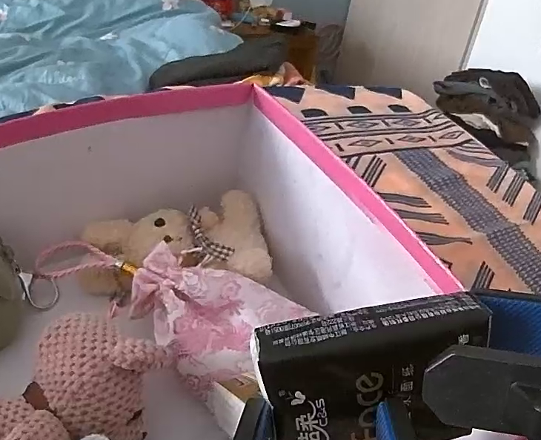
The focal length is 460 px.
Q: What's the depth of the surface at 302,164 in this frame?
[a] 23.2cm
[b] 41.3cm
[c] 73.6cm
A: a
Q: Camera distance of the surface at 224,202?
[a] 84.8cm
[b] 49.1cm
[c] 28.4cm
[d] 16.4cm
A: c
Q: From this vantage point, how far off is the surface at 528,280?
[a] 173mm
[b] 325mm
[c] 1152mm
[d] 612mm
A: b
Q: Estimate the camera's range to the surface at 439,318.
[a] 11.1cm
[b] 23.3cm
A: a
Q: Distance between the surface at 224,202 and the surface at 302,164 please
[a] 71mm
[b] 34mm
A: a
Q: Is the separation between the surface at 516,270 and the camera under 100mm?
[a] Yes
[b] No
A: b
